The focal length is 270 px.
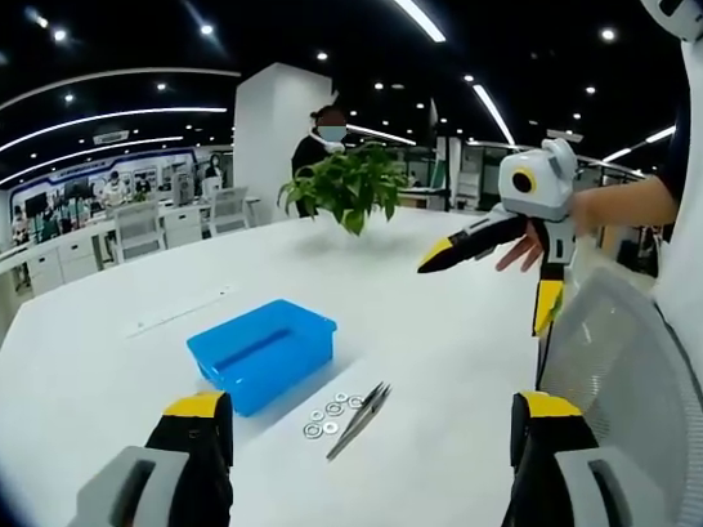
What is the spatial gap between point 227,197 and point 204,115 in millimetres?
2981

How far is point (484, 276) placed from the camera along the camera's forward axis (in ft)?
2.12

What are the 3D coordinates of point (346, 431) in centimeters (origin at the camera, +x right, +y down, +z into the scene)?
(-0.7, 16.7, 23.5)

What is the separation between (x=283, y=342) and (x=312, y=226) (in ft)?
2.99

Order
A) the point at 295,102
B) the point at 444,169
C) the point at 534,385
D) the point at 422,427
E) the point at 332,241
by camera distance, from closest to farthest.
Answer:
the point at 422,427 → the point at 534,385 → the point at 332,241 → the point at 444,169 → the point at 295,102

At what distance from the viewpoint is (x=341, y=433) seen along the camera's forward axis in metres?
0.23

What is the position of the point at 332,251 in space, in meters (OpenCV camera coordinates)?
(-0.058, -0.036, 0.840)

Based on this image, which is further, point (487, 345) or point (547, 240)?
point (487, 345)

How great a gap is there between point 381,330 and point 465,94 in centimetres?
478.9

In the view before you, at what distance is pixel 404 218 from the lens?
1510 mm

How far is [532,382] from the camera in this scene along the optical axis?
10.75 inches

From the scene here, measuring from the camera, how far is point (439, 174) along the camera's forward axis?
2.02m

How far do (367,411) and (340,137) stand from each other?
68.76 inches

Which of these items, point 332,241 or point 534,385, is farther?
point 332,241

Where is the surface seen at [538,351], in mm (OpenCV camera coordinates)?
(290, 135, 333)

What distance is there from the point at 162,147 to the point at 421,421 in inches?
247.84

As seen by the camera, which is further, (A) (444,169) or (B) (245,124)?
(B) (245,124)

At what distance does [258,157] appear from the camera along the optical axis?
3.20 m

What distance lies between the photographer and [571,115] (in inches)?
123.98

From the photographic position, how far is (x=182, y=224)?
2.27 m

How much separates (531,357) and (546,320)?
213 millimetres

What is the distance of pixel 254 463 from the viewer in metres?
0.19

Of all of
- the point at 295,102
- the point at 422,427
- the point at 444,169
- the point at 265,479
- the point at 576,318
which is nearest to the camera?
the point at 265,479
